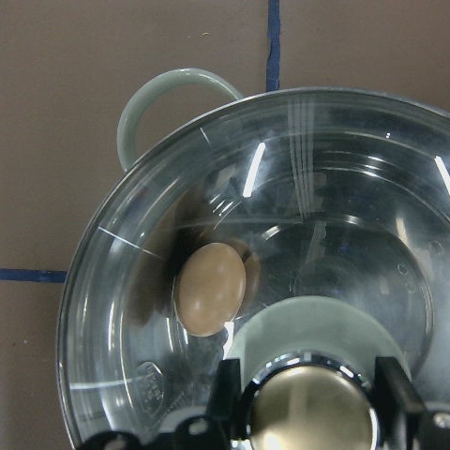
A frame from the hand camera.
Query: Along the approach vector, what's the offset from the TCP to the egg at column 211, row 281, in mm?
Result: About 104 mm.
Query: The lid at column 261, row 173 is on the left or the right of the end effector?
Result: Left.
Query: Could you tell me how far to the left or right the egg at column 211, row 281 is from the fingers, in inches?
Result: Left by 2.0 in.
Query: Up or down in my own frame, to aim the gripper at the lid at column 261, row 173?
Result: Up.
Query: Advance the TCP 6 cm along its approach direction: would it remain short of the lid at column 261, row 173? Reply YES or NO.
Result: YES.
